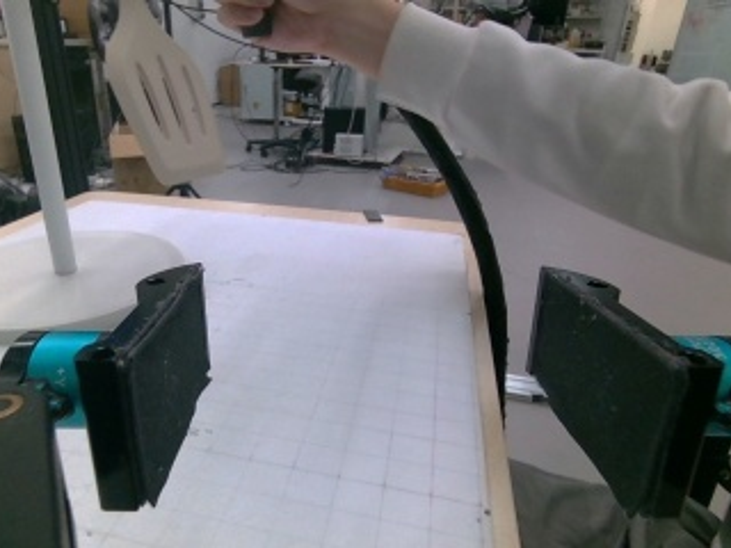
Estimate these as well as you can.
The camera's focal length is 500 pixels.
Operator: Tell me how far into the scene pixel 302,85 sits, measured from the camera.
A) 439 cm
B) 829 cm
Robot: A)
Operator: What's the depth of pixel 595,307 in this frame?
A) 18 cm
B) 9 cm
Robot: B)
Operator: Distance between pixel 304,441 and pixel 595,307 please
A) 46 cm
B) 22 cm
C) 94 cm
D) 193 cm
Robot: B)
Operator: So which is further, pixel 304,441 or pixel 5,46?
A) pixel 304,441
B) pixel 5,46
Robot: B)
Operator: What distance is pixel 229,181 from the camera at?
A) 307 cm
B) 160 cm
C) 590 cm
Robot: A)
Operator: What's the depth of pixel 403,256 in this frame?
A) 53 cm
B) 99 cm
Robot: A)
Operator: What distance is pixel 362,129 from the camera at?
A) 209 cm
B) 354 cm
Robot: B)
